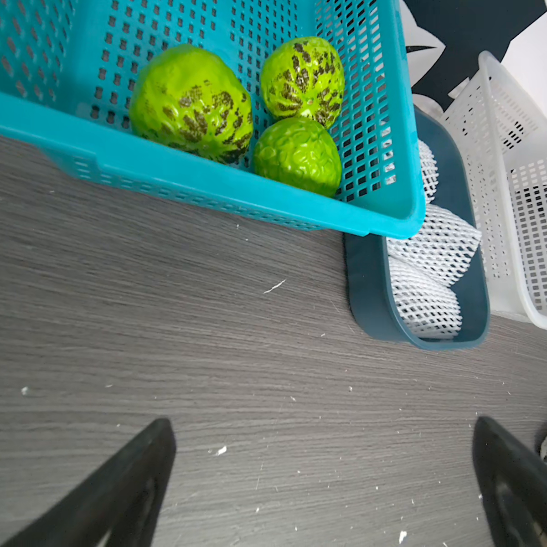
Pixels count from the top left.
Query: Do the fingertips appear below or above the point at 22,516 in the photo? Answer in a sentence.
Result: The fingertips appear above the point at 22,516 in the photo.
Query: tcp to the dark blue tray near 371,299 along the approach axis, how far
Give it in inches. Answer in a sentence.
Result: The approach-axis offset between the TCP and the dark blue tray near 371,299 is 6.4 in.
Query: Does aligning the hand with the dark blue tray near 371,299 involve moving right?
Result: yep
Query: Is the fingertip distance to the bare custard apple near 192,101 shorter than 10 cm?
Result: nope
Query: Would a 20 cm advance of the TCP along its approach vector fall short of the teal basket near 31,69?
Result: nope
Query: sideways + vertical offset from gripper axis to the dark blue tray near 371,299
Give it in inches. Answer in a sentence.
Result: It's 1.9 in to the right and 2.3 in down in the gripper's frame.
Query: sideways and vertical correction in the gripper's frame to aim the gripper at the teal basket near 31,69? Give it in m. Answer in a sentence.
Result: Move the gripper 0.148 m to the left and 0.101 m up.
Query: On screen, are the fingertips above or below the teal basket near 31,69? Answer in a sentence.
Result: In the image, the fingertips are below the teal basket near 31,69.
